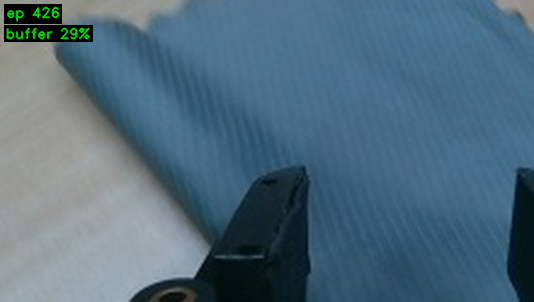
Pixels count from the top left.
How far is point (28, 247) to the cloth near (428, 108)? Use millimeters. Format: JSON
{"value_mm": 112}
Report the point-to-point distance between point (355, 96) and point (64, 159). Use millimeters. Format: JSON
{"value_mm": 82}
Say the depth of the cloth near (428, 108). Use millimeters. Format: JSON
{"value_mm": 150}
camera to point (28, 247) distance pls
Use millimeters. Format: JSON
{"value_mm": 140}
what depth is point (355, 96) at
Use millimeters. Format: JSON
{"value_mm": 154}
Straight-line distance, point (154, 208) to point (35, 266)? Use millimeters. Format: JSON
{"value_mm": 30}
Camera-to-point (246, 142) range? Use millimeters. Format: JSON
{"value_mm": 138}
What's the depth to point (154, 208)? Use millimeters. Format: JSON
{"value_mm": 143}
